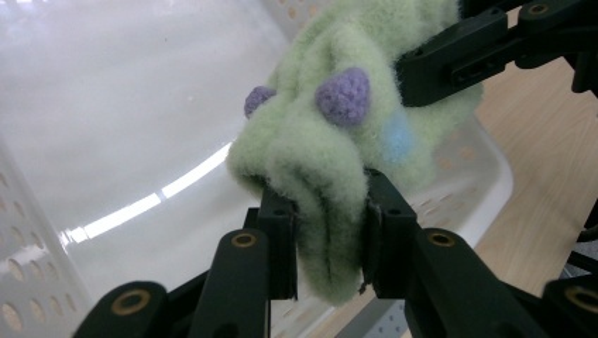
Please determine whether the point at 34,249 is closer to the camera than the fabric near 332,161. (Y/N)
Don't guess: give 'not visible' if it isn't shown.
N.
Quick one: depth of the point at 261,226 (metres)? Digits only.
0.076
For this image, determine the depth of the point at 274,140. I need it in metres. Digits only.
0.089
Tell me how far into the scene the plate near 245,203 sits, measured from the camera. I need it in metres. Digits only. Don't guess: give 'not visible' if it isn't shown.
not visible
